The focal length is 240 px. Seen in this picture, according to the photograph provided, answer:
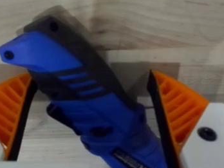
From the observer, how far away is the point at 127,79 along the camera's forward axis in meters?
0.20

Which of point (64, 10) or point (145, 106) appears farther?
point (145, 106)

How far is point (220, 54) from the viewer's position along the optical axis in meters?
0.20

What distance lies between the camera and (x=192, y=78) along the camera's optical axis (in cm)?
21.1

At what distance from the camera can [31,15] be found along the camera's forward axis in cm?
16.8

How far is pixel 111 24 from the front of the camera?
0.584 feet

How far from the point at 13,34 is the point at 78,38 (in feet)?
0.17

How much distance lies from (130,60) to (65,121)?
2.84 inches

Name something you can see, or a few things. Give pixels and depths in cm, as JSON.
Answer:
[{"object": "handle", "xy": [86, 109], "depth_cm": 17.2}]

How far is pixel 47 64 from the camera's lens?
0.503ft

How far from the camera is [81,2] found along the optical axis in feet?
0.55

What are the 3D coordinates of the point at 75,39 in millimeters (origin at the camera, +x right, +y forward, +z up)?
(-25, 162, 31)

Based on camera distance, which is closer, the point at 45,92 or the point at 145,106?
the point at 45,92

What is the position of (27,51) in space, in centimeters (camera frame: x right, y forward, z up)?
(-5.4, 14.7, 2.1)

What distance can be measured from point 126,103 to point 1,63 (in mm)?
106

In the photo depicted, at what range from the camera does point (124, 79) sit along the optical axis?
204mm

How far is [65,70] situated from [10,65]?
5.9 centimetres
